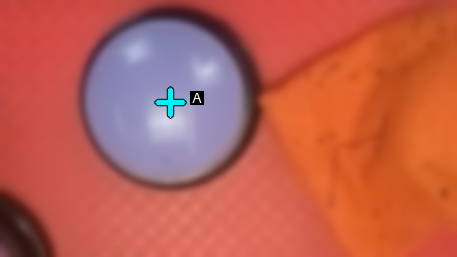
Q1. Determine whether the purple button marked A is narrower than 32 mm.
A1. No

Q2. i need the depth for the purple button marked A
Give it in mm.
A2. 260 mm

